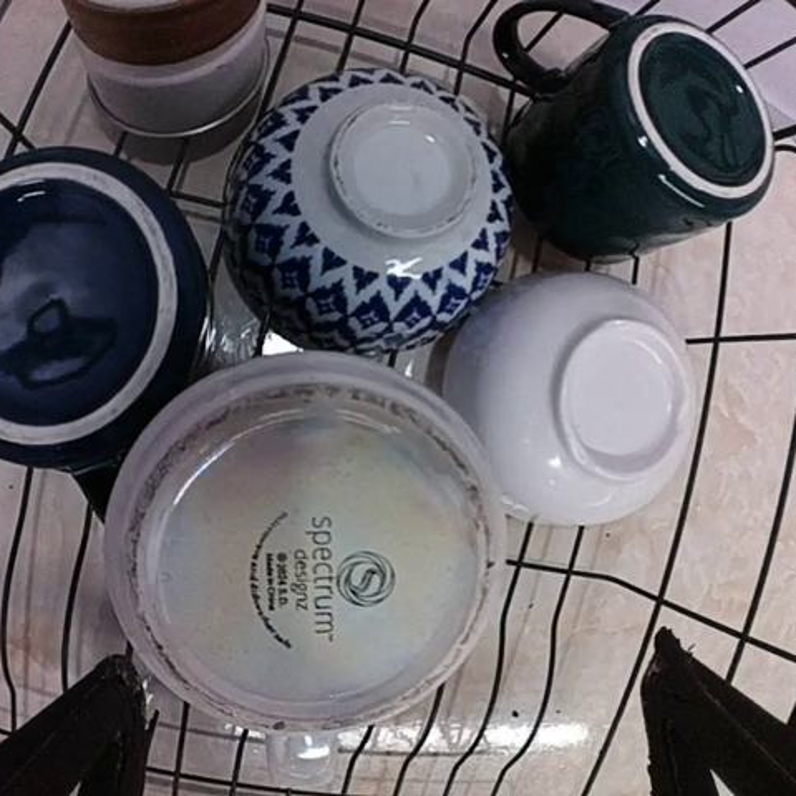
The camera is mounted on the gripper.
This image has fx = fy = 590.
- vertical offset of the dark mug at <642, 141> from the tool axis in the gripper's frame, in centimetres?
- 8.9 centimetres up
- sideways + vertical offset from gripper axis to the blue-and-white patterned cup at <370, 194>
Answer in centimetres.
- 0.5 centimetres to the left; 6.7 centimetres up
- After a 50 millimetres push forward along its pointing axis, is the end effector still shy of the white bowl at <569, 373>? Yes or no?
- Yes
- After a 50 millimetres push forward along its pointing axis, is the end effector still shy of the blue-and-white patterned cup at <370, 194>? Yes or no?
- Yes
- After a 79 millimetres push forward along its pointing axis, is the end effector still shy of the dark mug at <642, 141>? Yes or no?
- Yes
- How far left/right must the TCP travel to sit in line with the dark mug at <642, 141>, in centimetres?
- 8.2 centimetres to the right
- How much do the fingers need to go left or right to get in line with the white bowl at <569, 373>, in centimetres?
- 6.2 centimetres to the right
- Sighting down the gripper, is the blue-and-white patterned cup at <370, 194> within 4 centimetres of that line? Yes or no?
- No
